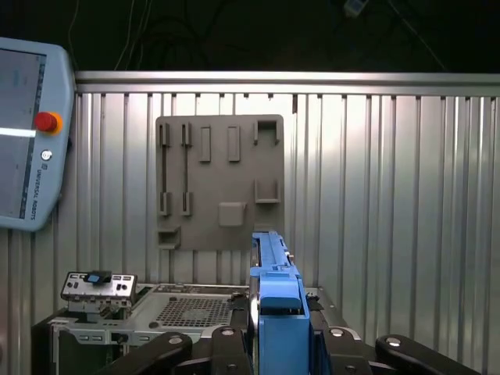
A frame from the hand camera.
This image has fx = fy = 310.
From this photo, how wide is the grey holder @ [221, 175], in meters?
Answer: 0.201
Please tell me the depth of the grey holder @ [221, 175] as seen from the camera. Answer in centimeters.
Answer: 49.7
